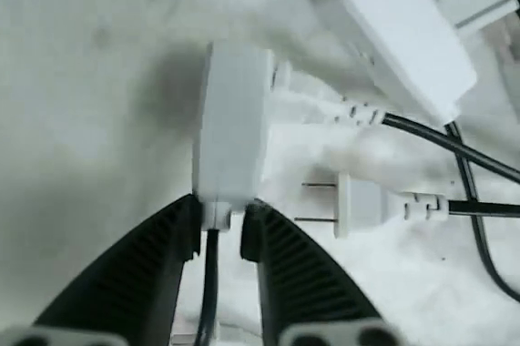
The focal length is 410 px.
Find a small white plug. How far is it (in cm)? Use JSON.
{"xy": [215, 214], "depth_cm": 13.1}
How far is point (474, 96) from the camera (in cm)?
14.9
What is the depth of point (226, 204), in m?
0.132
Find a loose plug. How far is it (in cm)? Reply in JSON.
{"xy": [365, 204], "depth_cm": 14.2}
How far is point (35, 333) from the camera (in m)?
0.075
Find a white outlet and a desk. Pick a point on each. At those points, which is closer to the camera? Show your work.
White outlet: pixel (230, 122), depth ~ 13.3 cm
Desk: pixel (75, 49), depth ~ 15.6 cm
Depths: 13.3 < 15.6
Closer to the camera: white outlet
